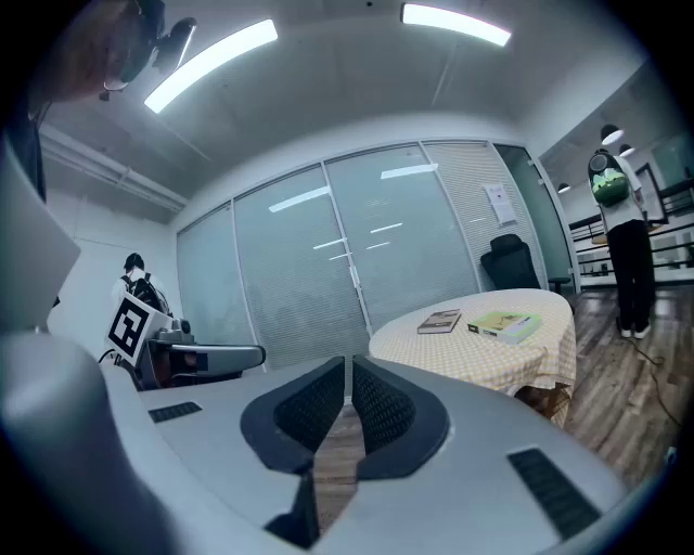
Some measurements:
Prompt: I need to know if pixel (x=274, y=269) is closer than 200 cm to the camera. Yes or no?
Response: Yes.

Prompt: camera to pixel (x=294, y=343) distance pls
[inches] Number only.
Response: 53

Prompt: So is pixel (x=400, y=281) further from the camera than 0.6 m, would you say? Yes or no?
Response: Yes.

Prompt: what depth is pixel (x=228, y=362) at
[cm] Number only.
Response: 14

